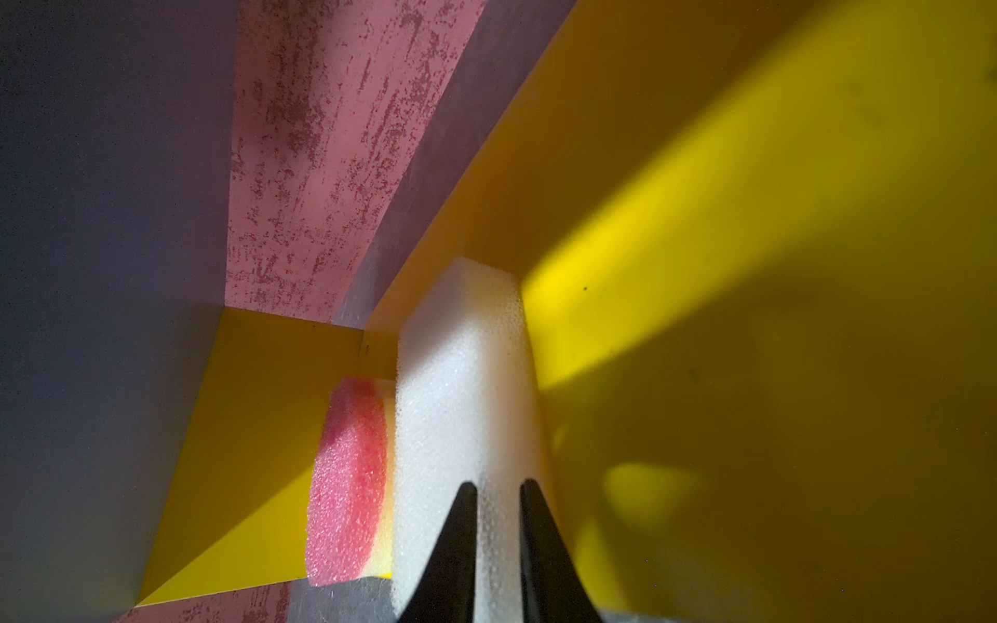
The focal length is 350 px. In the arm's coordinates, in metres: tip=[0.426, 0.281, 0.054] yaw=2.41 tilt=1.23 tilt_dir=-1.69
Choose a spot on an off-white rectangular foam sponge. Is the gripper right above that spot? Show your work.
Off-white rectangular foam sponge: at (469, 433)
Going straight down, the gripper lands at: (493, 501)
Offset right in the image ≈ -0.009 m
Offset up in the image ≈ 0.017 m
Image right, in the arm's axes = (cos(yaw), sin(yaw)) = (cos(2.41), sin(2.41)) = (-0.744, 0.668)
Image up, in the arm's axes = (-sin(yaw), cos(yaw)) = (-0.668, -0.744)
Move = offset right * image right + offset up * image up = -0.009 * (-0.744, 0.668) + 0.017 * (-0.668, -0.744) = (-0.005, -0.019) m
Goal = tip + move = (0.426, 0.281) + (-0.005, -0.019) = (0.421, 0.262) m
Distance to move = sqrt((-0.005)^2 + (-0.019)^2) = 0.01965 m
Lined up (within 0.02 m)? 0.01965 < 0.02, so yes
